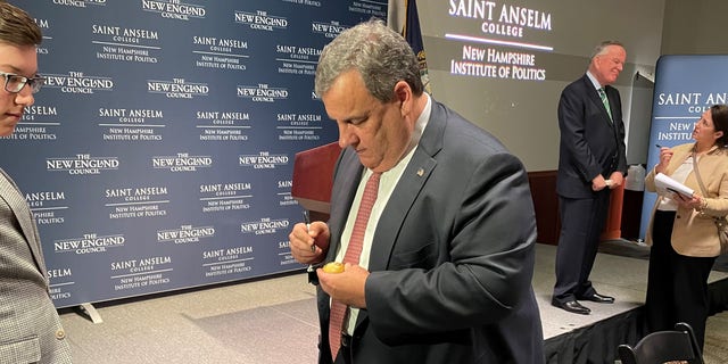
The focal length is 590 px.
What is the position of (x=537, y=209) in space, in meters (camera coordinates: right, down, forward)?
(1.83, 0.29, 6.19)

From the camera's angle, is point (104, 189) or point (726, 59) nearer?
point (104, 189)

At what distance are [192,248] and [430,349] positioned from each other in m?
3.00

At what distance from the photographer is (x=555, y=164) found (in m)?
6.45

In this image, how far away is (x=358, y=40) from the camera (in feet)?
3.73

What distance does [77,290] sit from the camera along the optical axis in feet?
11.3

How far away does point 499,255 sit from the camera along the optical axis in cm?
108

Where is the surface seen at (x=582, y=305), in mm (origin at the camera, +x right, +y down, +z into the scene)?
(1529, 862, 4090)

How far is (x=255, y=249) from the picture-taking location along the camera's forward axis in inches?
165

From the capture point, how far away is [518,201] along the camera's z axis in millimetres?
1113

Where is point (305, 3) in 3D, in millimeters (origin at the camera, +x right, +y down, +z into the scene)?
(-426, -1295, 4262)

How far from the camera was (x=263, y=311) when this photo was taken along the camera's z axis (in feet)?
12.2

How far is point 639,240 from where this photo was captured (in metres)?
6.71

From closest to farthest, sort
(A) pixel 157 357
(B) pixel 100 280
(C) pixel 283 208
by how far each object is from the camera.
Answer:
1. (A) pixel 157 357
2. (B) pixel 100 280
3. (C) pixel 283 208

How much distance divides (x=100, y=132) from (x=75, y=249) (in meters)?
0.70

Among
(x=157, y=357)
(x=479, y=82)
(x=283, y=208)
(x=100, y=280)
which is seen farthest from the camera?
(x=479, y=82)

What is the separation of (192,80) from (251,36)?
21.2 inches

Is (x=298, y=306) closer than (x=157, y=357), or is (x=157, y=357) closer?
(x=157, y=357)

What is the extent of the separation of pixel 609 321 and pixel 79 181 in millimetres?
3383

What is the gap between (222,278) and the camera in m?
4.07

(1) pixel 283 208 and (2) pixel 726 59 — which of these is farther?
(2) pixel 726 59

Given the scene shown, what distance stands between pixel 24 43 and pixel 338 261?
2.67ft

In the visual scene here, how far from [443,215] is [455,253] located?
8 cm
